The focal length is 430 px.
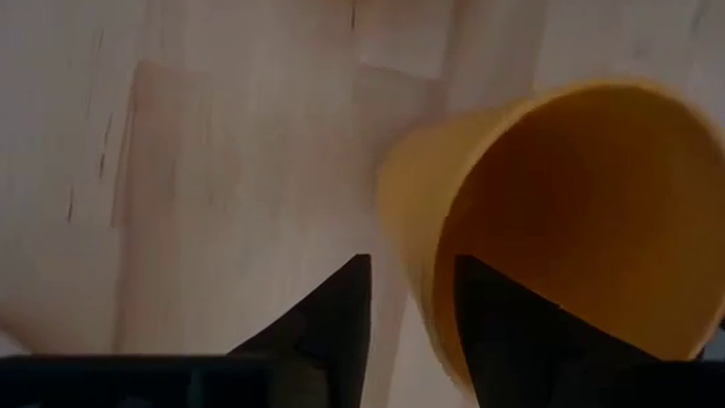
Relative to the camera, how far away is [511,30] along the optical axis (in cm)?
21.0

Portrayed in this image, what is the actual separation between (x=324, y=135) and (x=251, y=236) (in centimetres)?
5.9

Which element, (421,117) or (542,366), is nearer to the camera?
(542,366)

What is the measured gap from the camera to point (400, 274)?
0.22 meters

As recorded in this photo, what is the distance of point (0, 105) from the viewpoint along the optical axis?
17.7cm

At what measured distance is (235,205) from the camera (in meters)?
0.20

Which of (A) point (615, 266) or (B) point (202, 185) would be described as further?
(B) point (202, 185)

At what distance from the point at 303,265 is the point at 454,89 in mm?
115

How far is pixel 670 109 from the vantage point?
0.10 meters

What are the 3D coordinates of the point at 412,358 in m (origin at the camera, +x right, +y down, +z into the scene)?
(0.027, 0.084, 0.230)

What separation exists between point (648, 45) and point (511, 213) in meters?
0.14

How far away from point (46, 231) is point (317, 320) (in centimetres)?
17.4

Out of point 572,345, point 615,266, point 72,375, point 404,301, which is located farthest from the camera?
point 404,301

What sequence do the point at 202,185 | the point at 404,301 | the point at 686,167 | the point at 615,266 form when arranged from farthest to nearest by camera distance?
the point at 404,301 > the point at 202,185 > the point at 615,266 > the point at 686,167

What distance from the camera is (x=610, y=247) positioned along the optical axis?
136 mm

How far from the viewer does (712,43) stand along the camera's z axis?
0.23 meters

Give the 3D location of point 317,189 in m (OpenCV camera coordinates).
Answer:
(-0.021, -0.007, 0.205)

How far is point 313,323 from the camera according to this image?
6.9 centimetres

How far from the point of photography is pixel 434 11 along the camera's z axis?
20.1cm

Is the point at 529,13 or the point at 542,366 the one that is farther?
the point at 529,13

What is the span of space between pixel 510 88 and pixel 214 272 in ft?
0.57

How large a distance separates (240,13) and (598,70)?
0.604ft

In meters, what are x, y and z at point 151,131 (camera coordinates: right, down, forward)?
(-0.092, -0.031, 0.188)
